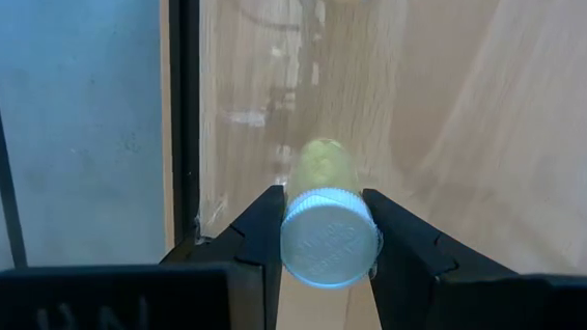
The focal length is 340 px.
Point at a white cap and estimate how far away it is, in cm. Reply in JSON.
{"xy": [330, 235], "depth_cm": 8.4}
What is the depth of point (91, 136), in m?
1.198
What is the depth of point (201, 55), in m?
0.160
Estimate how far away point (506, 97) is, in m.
0.142
